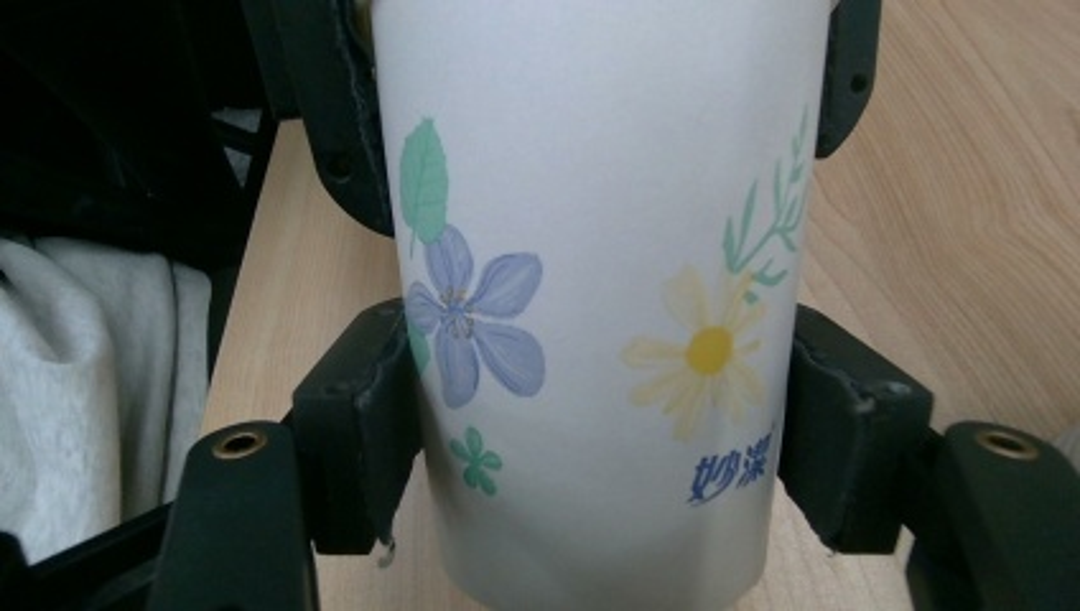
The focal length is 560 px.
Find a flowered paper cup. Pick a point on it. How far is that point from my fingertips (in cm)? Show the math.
Where the fingertips would meet: pixel (582, 337), depth ≈ 11.2 cm
Flowered paper cup: pixel (602, 123), depth ≈ 5.0 cm
Ahead = object depth − fingertip depth = 5.0 − 11.2 = -6.2 cm
Right of the fingertips ≈ -0.3 cm
Down from the fingertips ≈ -2.3 cm
Distance = √(ahead² + right² + down²) = √((-6.2)² + (-0.3)² + (-2.3)²) = 6.6 cm
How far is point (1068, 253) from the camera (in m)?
0.183
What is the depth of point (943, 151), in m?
0.215
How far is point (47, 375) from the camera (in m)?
0.192
